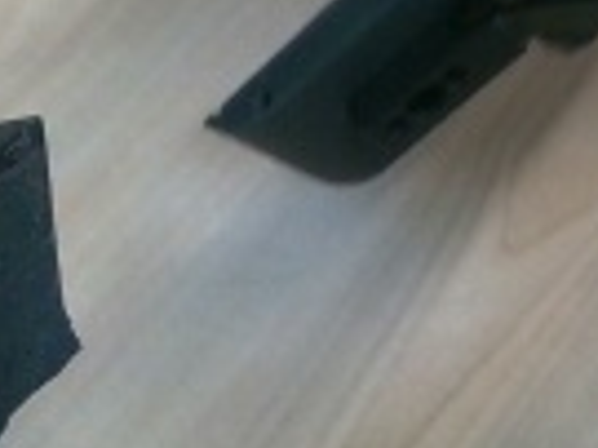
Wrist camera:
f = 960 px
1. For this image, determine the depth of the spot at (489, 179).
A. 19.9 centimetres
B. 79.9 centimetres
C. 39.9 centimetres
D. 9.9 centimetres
A
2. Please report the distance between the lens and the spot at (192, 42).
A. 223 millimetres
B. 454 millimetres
A
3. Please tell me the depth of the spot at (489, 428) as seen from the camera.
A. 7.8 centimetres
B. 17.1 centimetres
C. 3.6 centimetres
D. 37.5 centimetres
B
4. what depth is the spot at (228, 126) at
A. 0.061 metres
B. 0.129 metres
B
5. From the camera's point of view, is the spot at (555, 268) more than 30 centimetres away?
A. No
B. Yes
A
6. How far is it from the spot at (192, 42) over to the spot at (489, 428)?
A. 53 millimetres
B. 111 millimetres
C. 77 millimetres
B
